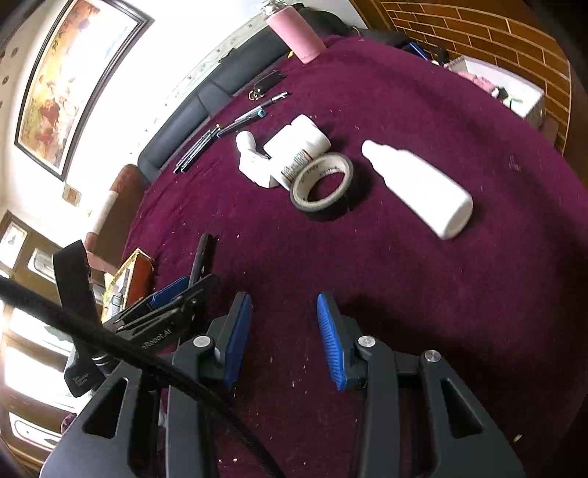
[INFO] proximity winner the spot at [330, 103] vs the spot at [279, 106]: the spot at [330, 103]
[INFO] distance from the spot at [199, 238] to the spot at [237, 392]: 8.1 inches
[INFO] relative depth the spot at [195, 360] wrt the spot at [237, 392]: -3.0 inches
